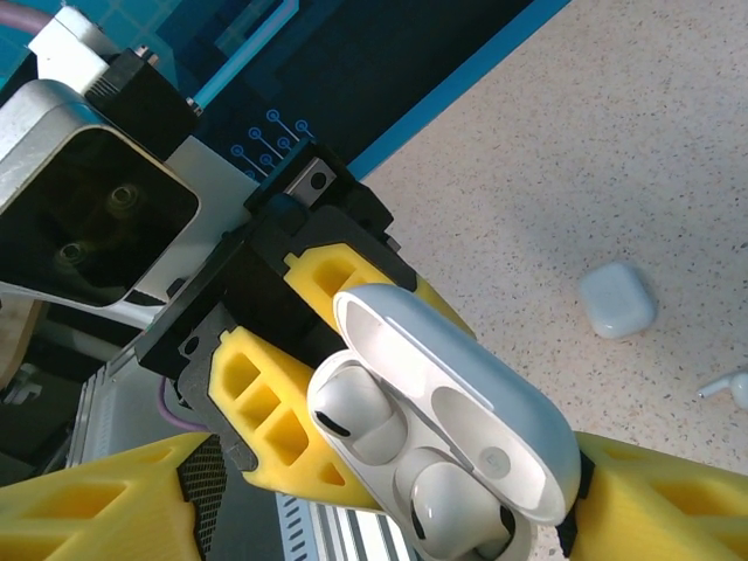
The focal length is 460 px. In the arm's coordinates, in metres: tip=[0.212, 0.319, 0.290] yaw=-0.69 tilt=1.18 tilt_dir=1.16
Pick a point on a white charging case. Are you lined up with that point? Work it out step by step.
White charging case: pixel (469, 408)
Spot straight below the gripper: (382, 455)
Offset right in the image ~ 0.024 m
Offset up in the image ~ 0.001 m
Image right, in the arm's axes = (cos(yaw), sin(yaw)) = (cos(-0.69), sin(-0.69)) = (0.771, -0.637)
Image up, in the arm's axes = (-sin(yaw), cos(yaw)) = (0.637, 0.771)
Move = offset right * image right + offset up * image up = 0.024 * (0.771, -0.637) + 0.001 * (0.637, 0.771) = (0.019, -0.015) m
Target = tip + move = (0.212, 0.319) + (0.019, -0.015) = (0.231, 0.304) m
Distance to move = sqrt(0.019**2 + (-0.015)**2) = 0.024 m
Lined up (within 0.02 m)? 0.024 >= 0.02, so no
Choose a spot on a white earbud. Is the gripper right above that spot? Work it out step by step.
White earbud: pixel (352, 408)
Spot straight below the gripper: (382, 455)
Offset right in the image ~ 0.000 m
Offset up in the image ~ 0.006 m
Image right, in the arm's axes = (cos(yaw), sin(yaw)) = (cos(-0.69), sin(-0.69)) = (0.771, -0.637)
Image up, in the arm's axes = (-sin(yaw), cos(yaw)) = (0.637, 0.771)
Move = offset right * image right + offset up * image up = 0.000 * (0.771, -0.637) + 0.006 * (0.637, 0.771) = (0.004, 0.005) m
Target = tip + move = (0.212, 0.319) + (0.004, 0.005) = (0.216, 0.324) m
Distance to move = sqrt(0.004**2 + 0.005**2) = 0.006 m
Lined up (within 0.02 m)? 0.006 < 0.02, so yes
